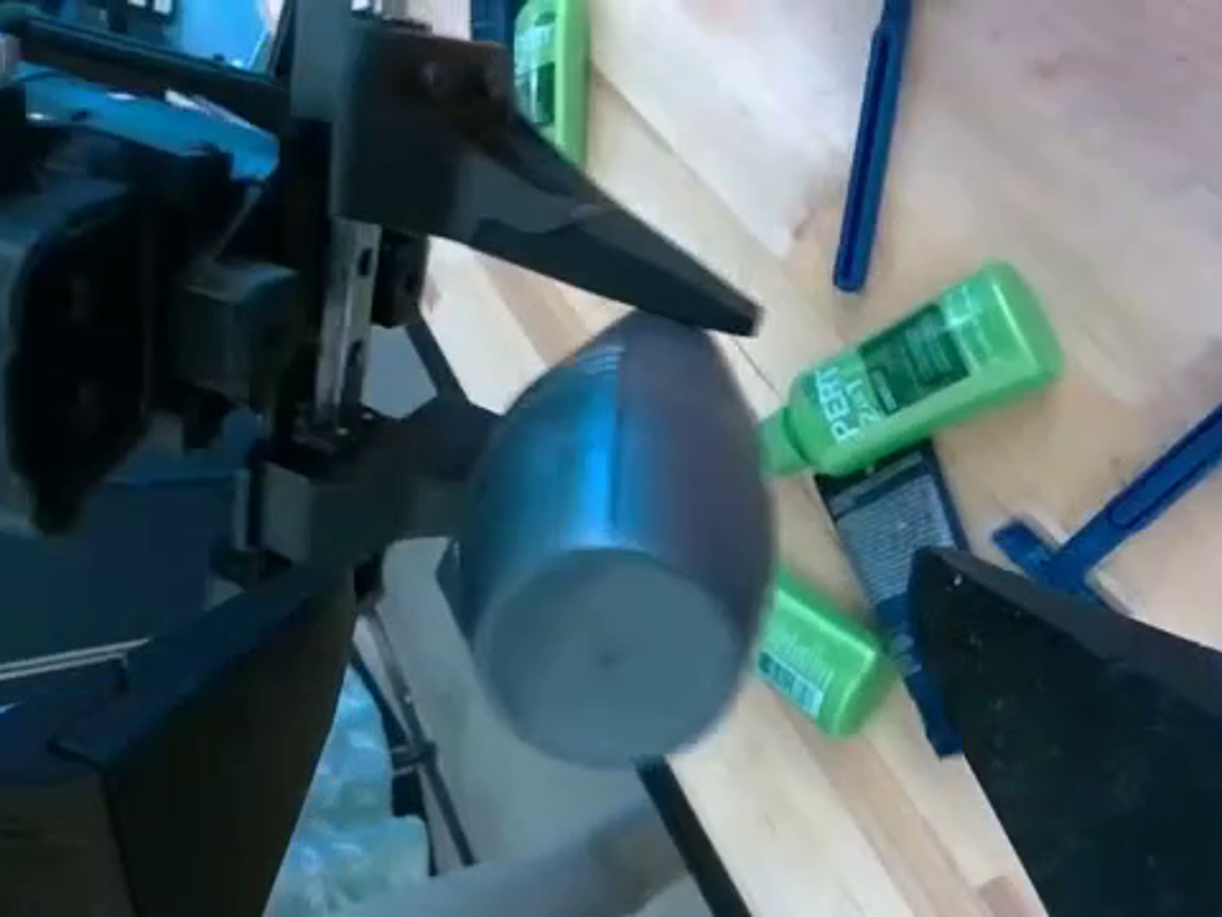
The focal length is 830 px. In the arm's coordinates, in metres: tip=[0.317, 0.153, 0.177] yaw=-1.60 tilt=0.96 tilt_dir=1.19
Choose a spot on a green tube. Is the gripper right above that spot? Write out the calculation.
Green tube: at (968, 355)
Where the gripper would land: (649, 595)
Error right in the image ≈ -0.042 m (measured parallel to the ground, though from here the point appears right of the landing spot)
Error up in the image ≈ 0.038 m
Image right, in the arm's axes = (cos(yaw), sin(yaw)) = (cos(-1.60), sin(-1.60)) = (-0.029, -1.000)
Image up, in the arm's axes = (-sin(yaw), cos(yaw)) = (1.000, -0.029)
Move = error right × image right + error up × image up = -0.042 × (-0.029, -1.000) + 0.038 × (1.000, -0.029) = (0.039, 0.041) m
Goal = tip + move = (0.317, 0.153) + (0.039, 0.041) = (0.356, 0.194) m
Length of the move = √(0.039² + 0.041²) = 0.057 m
Lined up (within 0.02 m)? 0.057 ≥ 0.02, so no
